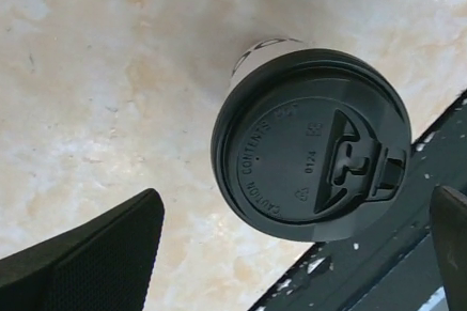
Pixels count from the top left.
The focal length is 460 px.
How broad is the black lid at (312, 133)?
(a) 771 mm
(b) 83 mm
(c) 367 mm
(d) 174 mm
(b) 83 mm
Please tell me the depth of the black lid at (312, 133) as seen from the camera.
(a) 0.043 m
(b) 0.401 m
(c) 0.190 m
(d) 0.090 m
(c) 0.190 m
